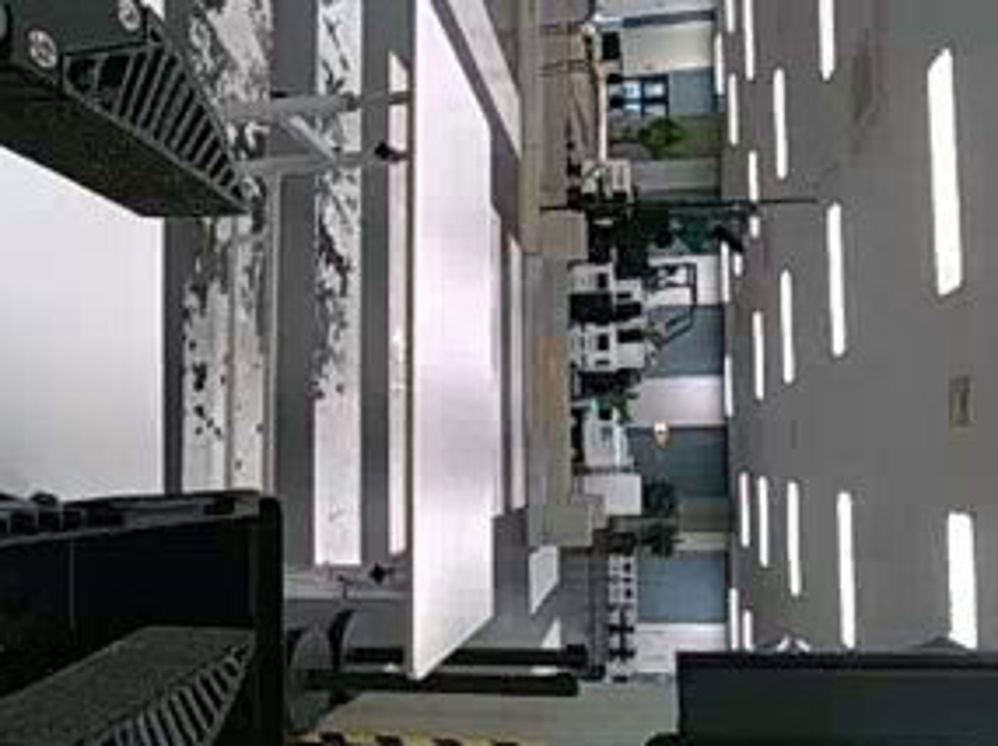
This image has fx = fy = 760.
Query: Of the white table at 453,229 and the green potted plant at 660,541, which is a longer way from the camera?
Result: green potted plant
